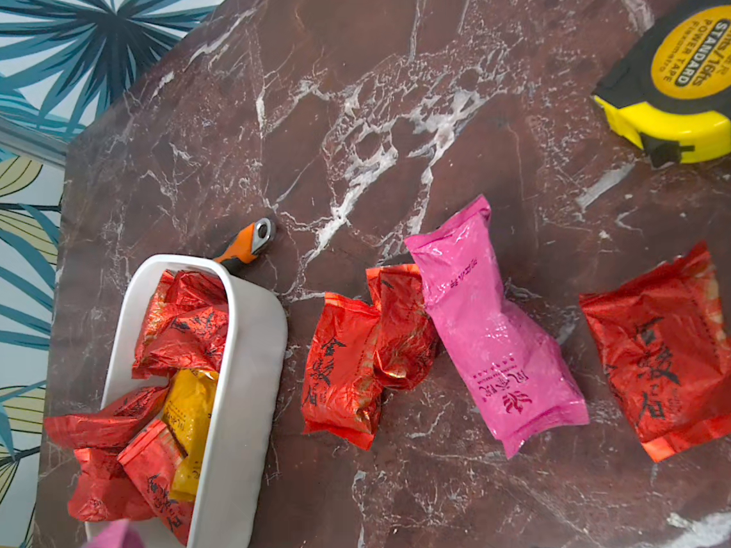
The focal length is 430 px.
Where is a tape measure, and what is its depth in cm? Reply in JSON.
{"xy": [703, 84], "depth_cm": 19.0}
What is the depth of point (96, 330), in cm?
55.5
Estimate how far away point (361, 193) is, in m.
0.340
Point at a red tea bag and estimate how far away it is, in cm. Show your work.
Pixel: (409, 338)
Edges: (398, 265), (410, 389)
Size in pixels = √((410 - 398)² + (389 - 265)²) = 125 px
Real size ≈ 8.0 cm
Distance from the camera = focal length × real size / size in pixels = 430 × 8.0 / 125 = 27.5 cm
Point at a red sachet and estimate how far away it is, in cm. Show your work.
Pixel: (682, 381)
Edges: (643, 276), (704, 441)
Size in pixels = √((704 - 643)² + (441 - 276)²) = 176 px
Real size ≈ 7.8 cm
Distance from the camera = focal length × real size / size in pixels = 430 × 7.8 / 176 = 19.1 cm
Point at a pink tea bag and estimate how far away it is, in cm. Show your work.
Pixel: (507, 356)
Edges: (442, 226), (543, 430)
Size in pixels = √((543 - 442)² + (430 - 226)²) = 228 px
Real size ≈ 11.8 cm
Distance from the camera = focal length × real size / size in pixels = 430 × 11.8 / 228 = 22.3 cm
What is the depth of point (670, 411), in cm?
19.0
